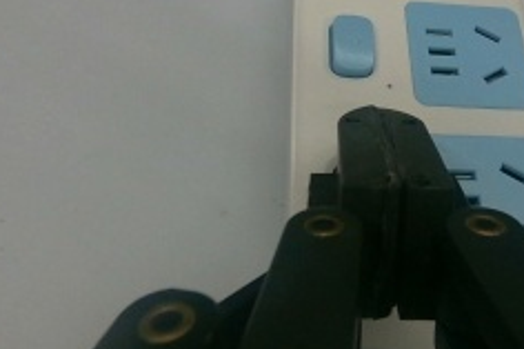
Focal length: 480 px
(1) How wide is the small blue switch at (354, 27), so I know how far to open the claw? Round it.
Solution: 0.01m.
